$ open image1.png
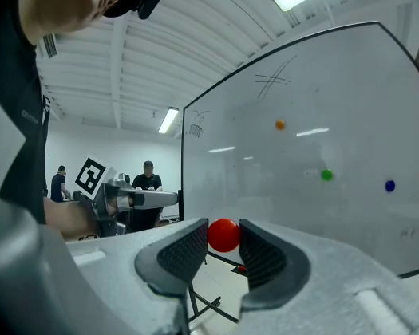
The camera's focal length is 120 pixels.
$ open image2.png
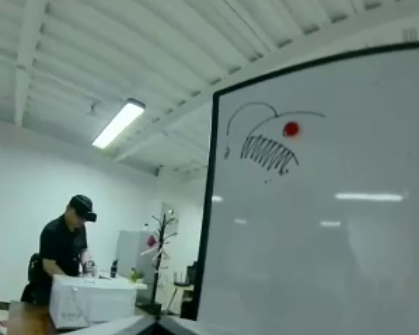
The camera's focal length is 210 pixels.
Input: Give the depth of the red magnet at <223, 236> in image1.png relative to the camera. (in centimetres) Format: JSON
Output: {"answer_cm": 10.4}
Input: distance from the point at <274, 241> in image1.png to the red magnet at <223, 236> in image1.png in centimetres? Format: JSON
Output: {"answer_cm": 5.3}
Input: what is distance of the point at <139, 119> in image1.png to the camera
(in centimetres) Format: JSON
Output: {"answer_cm": 298.7}
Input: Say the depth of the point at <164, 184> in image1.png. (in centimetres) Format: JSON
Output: {"answer_cm": 358.1}
